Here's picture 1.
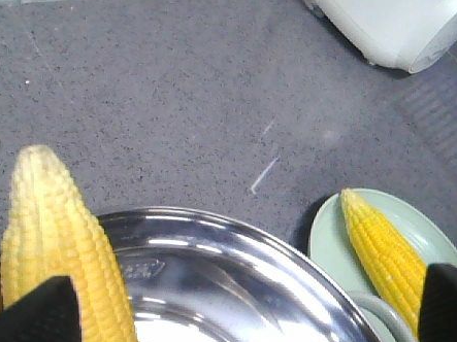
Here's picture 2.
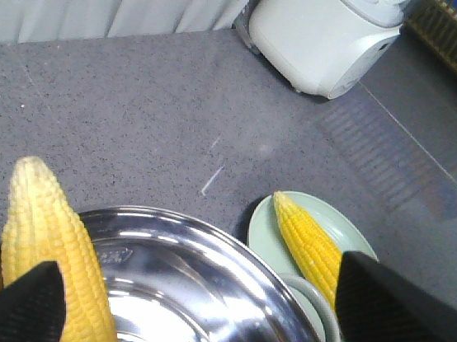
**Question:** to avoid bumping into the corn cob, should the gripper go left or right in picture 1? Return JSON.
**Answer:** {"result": "left"}

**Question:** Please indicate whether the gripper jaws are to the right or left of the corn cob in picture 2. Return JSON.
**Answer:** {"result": "left"}

